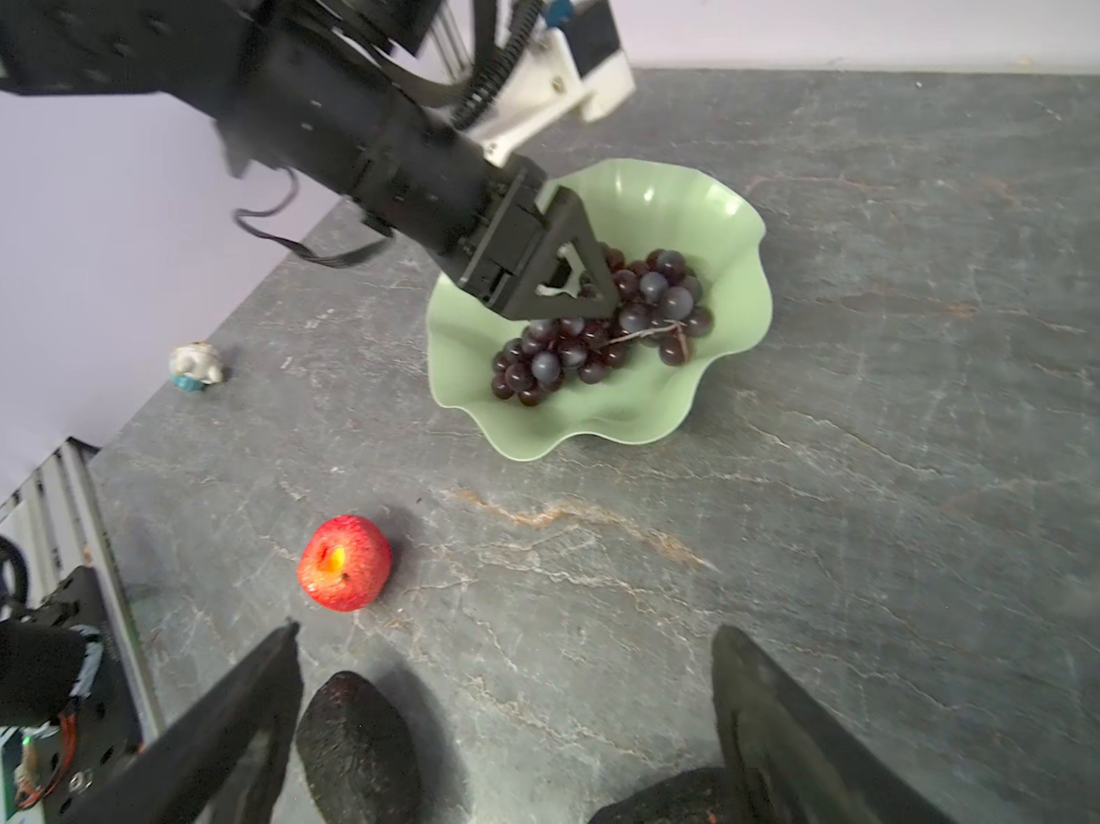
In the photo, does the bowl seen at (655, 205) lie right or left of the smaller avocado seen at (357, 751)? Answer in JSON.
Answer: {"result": "right"}
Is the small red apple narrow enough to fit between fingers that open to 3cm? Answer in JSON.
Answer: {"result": false}
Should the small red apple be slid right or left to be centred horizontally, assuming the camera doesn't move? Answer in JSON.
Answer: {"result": "right"}
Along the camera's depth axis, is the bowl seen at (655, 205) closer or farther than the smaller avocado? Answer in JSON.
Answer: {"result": "farther"}
